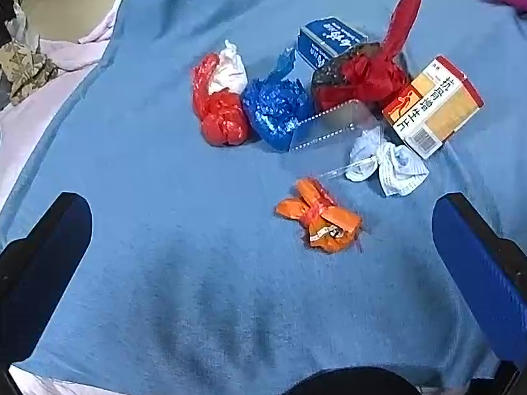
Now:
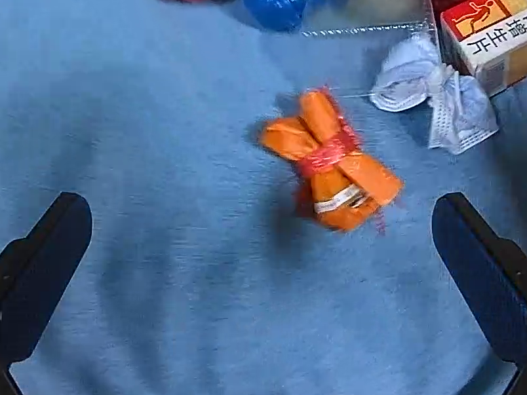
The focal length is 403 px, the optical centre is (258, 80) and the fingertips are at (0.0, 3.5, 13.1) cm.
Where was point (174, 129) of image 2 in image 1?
[227, 218]
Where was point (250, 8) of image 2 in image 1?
[267, 141]
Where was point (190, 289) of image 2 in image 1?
[248, 299]
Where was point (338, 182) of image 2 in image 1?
[322, 224]
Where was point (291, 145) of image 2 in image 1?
[294, 210]
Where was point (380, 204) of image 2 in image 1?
[349, 232]
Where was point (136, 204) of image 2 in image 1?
[212, 260]
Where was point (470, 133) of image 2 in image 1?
[411, 180]
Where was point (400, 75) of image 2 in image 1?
[359, 157]
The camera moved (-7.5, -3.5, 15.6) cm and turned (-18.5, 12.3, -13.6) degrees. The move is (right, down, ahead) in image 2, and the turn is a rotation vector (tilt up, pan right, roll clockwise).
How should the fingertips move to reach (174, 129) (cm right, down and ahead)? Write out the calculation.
Match in image 1: (227, 218)
Lens distortion: too large to triangulate
Depth by eye ≈ 21.7 cm
Right of the camera = (x − centre x) × depth ÷ focal length = (174 − 258) × 21.7 ÷ 403 = -4.5 cm
Down from the camera = (y − centre y) × depth ÷ focal length = (129 − 80) × 21.7 ÷ 403 = 2.6 cm
From the fingertips = (right, down, depth) − fingertips = (-4.5, 2.6, 21.7) − (0.0, 3.5, 13.1) = (-4.5, -0.9, 8.6) cm
Between the fingers? no
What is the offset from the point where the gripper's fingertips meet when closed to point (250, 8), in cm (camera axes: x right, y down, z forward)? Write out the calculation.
Match in image 1: (267, 141)
Lens distortion: small
Corrected for the turn = (267, 141) rotated by (18.5, -12.3, 13.6) degrees = (180, 0)
Disparity in x = 180 − 250 = -70 px
Pixels from centre = 180 − 258 = -78 px
Depth = (focal length × move right − pixels from centre × move ahead) ÷ disparity = (403 × (-7.5) − (-78) × 15.6) ÷ (-70) = (-3022.5 − (-1216.8)) ÷ (-70) = -1805.7 ÷ (-70) = 25.8 cm
Right of the camera = (x − centre x) × depth ÷ focal length = (250 − 258) × 25.8 ÷ 403 = -0.5 cm
Down from the camera = (y − centre y) × depth ÷ focal length = (8 − 80) × 25.8 ÷ 403 = -4.6 cm
From the fingertips = (right, down, depth) − fingertips = (-0.5, -4.6, 25.8) − (0.0, 3.5, 13.1) = (-0.5, -8.1, 12.7) cm
Between the fingers? no
